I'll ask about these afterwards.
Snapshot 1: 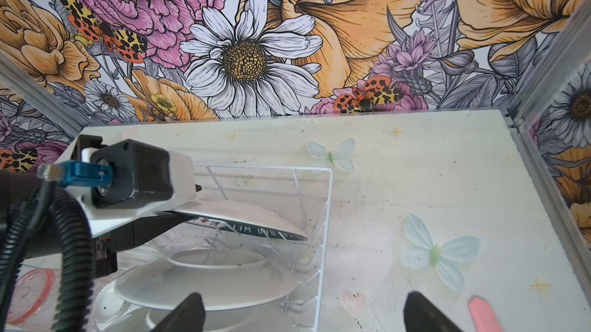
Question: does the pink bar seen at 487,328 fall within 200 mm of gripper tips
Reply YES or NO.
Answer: NO

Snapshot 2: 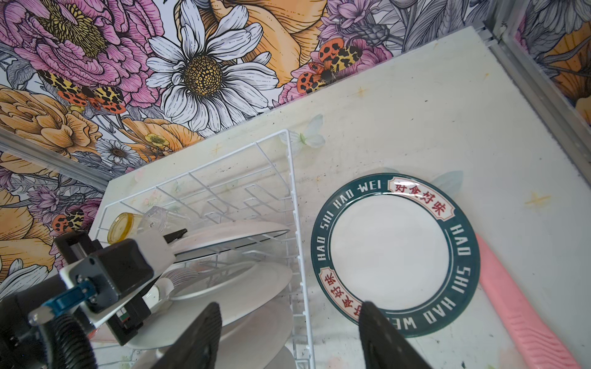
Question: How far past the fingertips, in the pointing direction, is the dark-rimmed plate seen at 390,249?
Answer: The axial distance from the jaws to the dark-rimmed plate seen at 390,249 is 157 mm.

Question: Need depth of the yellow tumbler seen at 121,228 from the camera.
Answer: In camera coordinates, the yellow tumbler seen at 121,228 has a depth of 393 mm.

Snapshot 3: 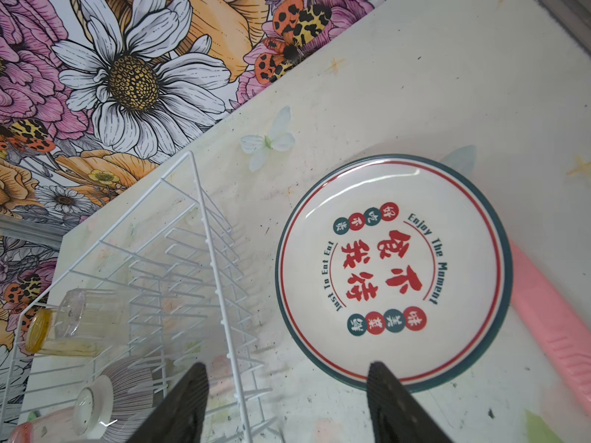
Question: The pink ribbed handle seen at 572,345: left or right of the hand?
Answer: With the gripper as reference, the pink ribbed handle seen at 572,345 sits to the right.

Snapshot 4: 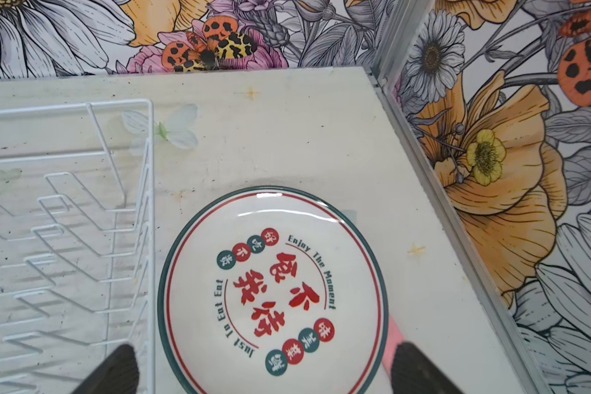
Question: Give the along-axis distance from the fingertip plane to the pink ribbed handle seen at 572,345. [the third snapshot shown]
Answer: Projected onto the approach axis, the distance from the fingertips to the pink ribbed handle seen at 572,345 comes to 55 mm.

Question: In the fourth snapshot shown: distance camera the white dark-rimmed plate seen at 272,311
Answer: The distance from the camera to the white dark-rimmed plate seen at 272,311 is 283 mm.

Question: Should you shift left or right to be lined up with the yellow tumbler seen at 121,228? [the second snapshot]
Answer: Relative to the gripper, the yellow tumbler seen at 121,228 is on the left.

